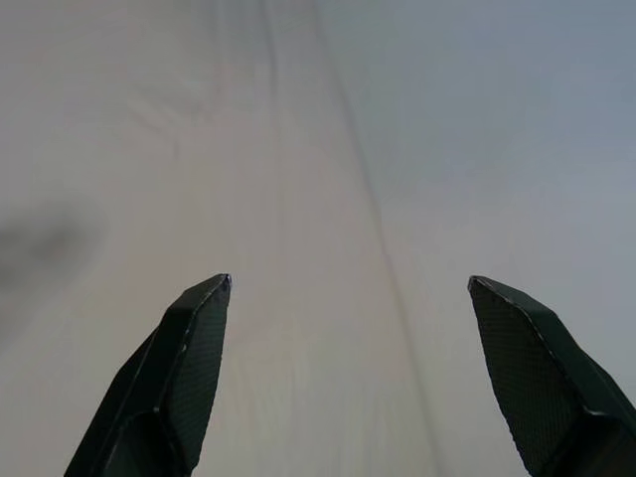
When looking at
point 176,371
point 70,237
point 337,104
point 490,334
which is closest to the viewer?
point 176,371

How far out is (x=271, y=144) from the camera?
552mm

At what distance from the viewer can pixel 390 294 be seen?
800 millimetres

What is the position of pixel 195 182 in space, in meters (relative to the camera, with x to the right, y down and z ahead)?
(-0.125, -0.053, 0.413)

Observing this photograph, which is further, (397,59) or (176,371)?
(397,59)

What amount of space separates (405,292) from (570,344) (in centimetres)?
75.1

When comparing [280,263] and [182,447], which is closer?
[182,447]

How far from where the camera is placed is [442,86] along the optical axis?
2.738 feet

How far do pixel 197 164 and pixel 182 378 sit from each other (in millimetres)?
378

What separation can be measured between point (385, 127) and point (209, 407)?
0.822m

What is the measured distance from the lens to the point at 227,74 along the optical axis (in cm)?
51.4

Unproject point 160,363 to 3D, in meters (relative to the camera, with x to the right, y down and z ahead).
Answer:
(-0.028, 0.023, 0.071)

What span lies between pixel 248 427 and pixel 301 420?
3.52 inches

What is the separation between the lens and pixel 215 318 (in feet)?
0.314

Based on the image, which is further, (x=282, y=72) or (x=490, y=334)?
(x=282, y=72)

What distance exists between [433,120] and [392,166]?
5.04 inches

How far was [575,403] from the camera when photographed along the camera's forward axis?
0.066 meters

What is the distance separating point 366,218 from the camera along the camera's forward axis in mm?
784

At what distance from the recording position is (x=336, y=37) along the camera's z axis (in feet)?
2.760

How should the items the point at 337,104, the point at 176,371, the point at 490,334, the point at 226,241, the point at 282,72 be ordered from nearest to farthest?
the point at 176,371
the point at 490,334
the point at 226,241
the point at 282,72
the point at 337,104

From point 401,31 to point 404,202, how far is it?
352mm

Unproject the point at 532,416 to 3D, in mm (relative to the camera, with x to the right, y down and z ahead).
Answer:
(42, 36, 78)

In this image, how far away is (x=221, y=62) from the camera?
1.683ft
